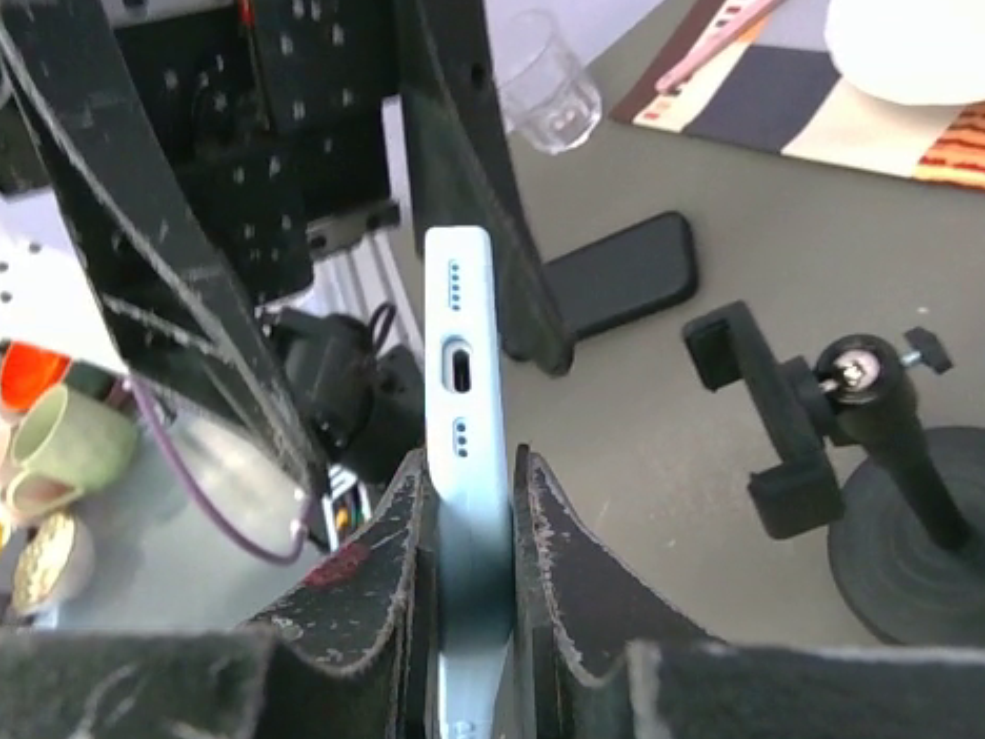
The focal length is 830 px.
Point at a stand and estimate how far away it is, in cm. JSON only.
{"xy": [967, 540], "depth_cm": 35.9}
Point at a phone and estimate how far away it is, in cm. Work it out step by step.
Location: (461, 401)
Opposite edges: (439, 497), (511, 494)
Span in the image = √((511 - 439)² + (497 - 494)²) = 72 px
Real span ≈ 1.0 cm
Depth = focal length · real span / span in the image = 830 · 1.0 / 72 = 11.5 cm
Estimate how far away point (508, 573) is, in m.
0.091
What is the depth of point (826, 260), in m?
0.491
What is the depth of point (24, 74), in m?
0.166
